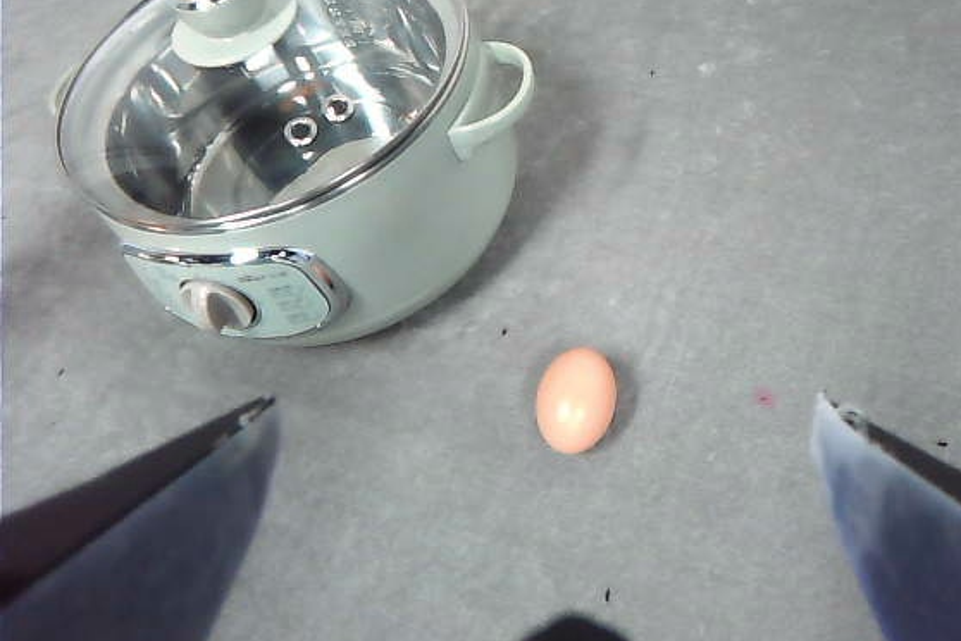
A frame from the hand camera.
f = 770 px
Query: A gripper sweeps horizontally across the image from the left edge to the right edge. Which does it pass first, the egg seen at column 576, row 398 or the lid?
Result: the lid
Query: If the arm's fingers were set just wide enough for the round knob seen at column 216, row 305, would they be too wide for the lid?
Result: no
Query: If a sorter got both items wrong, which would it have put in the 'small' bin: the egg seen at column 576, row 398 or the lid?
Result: the lid
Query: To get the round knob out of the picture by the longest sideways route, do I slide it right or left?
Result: right
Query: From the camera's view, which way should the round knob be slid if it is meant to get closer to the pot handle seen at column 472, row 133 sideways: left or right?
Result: right
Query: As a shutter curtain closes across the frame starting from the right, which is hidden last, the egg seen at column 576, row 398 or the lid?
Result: the lid
